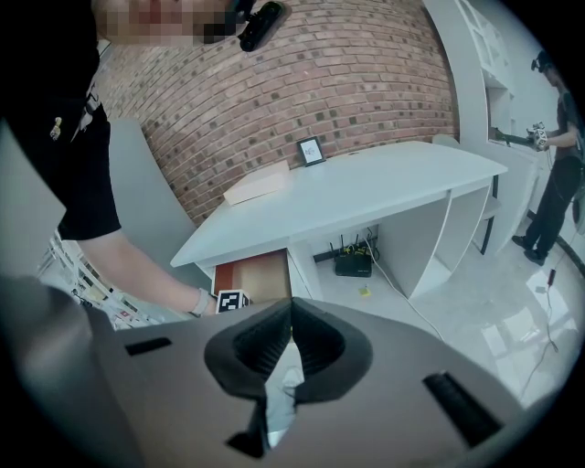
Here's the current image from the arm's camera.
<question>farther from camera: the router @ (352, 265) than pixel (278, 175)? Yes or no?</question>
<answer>yes</answer>
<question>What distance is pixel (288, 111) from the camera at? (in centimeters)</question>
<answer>roughly 56.6 cm</answer>
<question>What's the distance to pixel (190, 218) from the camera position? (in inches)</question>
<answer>roughly 34.1 in</answer>
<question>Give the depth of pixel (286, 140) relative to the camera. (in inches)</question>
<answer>roughly 25.5 in</answer>
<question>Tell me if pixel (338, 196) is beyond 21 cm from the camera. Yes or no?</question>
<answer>yes</answer>
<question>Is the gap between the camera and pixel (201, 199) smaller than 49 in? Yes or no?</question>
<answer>yes</answer>
